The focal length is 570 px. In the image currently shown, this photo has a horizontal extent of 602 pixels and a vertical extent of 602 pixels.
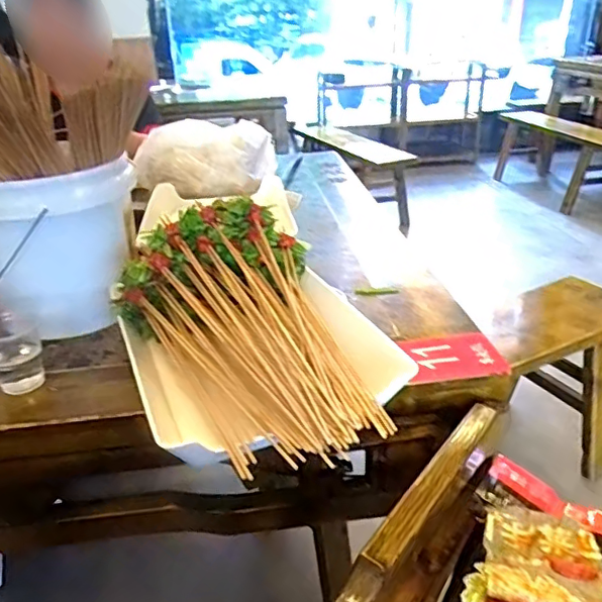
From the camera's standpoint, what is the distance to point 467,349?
62.2 centimetres

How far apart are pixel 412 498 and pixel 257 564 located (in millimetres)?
834

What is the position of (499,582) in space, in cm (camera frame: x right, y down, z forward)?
(16.2, 22.9, 46.1)

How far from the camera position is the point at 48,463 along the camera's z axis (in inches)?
25.39

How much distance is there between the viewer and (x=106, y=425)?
0.60 meters

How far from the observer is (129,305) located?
65.4cm

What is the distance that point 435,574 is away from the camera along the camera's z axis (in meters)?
0.53

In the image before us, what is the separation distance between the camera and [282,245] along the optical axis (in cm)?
69.0

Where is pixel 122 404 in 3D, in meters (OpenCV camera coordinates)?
(-0.187, 0.109, 0.595)

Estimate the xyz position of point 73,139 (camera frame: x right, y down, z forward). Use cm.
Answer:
(-23.7, -16.8, 58.9)

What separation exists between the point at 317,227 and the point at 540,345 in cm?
59.3

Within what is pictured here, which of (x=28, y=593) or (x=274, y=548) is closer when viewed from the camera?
(x=274, y=548)

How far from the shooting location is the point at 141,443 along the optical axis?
0.62 m

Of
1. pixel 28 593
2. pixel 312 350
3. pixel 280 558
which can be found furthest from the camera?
pixel 28 593

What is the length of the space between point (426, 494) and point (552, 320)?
3.056 ft

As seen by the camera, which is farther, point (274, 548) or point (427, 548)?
point (274, 548)

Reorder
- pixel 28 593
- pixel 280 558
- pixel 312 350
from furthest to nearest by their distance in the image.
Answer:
1. pixel 28 593
2. pixel 280 558
3. pixel 312 350

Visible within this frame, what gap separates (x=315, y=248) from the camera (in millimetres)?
870

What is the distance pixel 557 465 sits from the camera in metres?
1.45

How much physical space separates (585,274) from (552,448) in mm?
1193

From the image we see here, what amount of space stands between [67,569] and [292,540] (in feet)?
2.06

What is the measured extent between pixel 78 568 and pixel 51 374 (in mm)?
965

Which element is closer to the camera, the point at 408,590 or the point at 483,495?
the point at 408,590
